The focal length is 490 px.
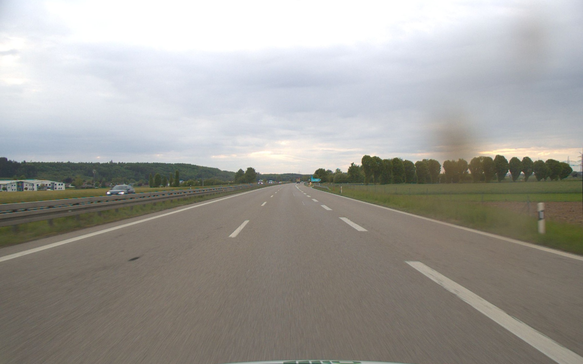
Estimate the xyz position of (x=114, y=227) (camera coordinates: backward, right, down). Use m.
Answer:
(-16.04, -5.94, 1.52)

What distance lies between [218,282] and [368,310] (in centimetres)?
266

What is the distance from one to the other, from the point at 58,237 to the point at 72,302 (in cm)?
816

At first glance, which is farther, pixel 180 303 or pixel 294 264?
pixel 294 264

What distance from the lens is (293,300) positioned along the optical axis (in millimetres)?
6449

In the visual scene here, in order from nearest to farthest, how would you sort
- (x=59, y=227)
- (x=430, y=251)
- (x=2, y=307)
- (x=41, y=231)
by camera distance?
(x=2, y=307)
(x=430, y=251)
(x=41, y=231)
(x=59, y=227)

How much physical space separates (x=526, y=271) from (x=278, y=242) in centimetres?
587

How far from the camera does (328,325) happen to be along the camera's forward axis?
17.3 ft

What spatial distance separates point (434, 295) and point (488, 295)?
0.74 meters

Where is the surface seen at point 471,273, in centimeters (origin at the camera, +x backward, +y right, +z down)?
(-828, 295, 153)

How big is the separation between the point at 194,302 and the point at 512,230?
1160 cm

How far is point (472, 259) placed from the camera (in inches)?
387

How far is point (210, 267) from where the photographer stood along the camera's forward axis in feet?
28.7

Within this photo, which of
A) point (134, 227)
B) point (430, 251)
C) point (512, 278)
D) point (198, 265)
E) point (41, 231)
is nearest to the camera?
point (512, 278)

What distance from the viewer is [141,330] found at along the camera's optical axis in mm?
5042

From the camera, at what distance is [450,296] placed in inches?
263

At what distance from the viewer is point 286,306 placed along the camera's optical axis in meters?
6.09

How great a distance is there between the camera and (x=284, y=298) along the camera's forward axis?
6.51m

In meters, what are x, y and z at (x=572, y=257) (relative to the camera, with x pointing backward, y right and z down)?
(-10.15, 5.73, 1.56)

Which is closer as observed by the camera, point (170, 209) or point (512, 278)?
point (512, 278)

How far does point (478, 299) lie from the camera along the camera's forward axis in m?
6.49

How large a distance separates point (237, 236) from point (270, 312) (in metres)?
7.92
